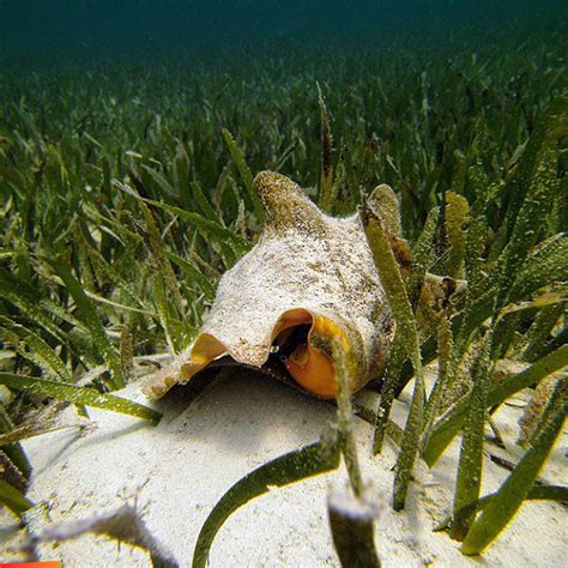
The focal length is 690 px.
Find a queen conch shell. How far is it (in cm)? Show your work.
Position in the image: (300, 296)
Edge pixels: (151, 397), (396, 200)
Size in the image = sqrt((396 - 151)^2 + (397 - 200)^2) = 314 px
True size ≈ 20.2 cm
Distance from the camera = focal length * true size / size in the image = 690 * 20.2 / 314 = 44.4 cm
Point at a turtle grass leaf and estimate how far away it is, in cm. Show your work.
Position in the image: (409, 344)
Edge pixels: (368, 210), (402, 507)
Size in the image = sqrt((402 - 368)^2 + (507 - 210)^2) = 299 px
True size ≈ 16.7 cm
Distance from the camera = focal length * true size / size in the image = 690 * 16.7 / 299 = 38.5 cm
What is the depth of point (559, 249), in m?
0.43
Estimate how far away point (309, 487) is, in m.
0.39
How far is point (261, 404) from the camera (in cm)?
44.9
